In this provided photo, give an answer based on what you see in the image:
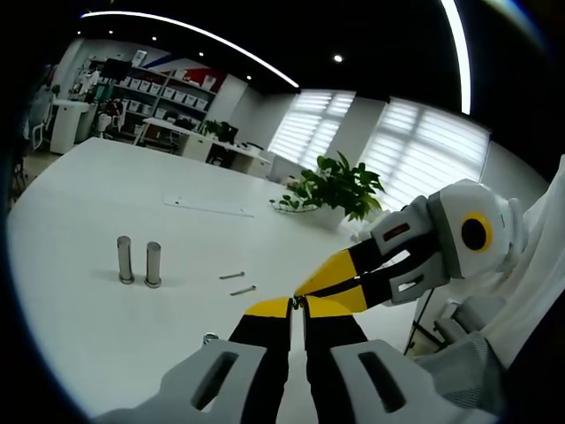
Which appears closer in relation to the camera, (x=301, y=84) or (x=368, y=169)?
(x=368, y=169)

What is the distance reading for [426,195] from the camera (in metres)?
1.969

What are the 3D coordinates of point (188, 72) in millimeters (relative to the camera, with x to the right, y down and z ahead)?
(-2781, -3731, 3214)

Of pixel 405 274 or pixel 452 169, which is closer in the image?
pixel 405 274

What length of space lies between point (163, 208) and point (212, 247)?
16.8cm

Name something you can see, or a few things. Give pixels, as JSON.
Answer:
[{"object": "table", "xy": [79, 194]}]

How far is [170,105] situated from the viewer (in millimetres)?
3300

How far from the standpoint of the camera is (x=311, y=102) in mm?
3564

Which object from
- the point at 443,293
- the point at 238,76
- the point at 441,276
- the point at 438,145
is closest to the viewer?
the point at 441,276

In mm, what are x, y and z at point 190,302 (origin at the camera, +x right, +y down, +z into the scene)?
(-143, 118, 208)

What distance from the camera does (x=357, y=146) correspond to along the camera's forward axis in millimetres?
2651

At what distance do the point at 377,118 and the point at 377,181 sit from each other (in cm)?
234.5

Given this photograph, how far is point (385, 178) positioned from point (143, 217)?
264.6cm

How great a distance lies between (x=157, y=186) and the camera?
1.436 feet

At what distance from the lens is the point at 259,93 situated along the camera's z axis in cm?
474.9

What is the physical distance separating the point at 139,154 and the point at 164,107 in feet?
14.409

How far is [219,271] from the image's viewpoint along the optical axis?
29.8 centimetres

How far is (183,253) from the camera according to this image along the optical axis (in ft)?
0.932
